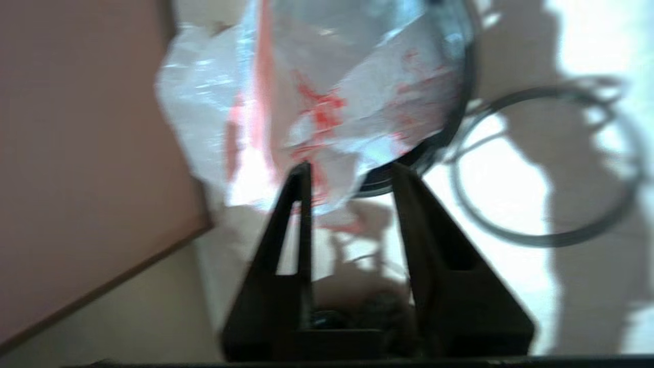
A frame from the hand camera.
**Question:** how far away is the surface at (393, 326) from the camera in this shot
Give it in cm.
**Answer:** 65.6

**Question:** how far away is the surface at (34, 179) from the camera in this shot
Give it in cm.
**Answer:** 56.7

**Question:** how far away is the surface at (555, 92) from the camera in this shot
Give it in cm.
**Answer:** 46.9

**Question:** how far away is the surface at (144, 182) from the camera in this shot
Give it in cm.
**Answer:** 74.2

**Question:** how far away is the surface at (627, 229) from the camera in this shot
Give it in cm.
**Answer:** 48.4

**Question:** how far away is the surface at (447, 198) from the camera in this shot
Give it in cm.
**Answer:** 59.8

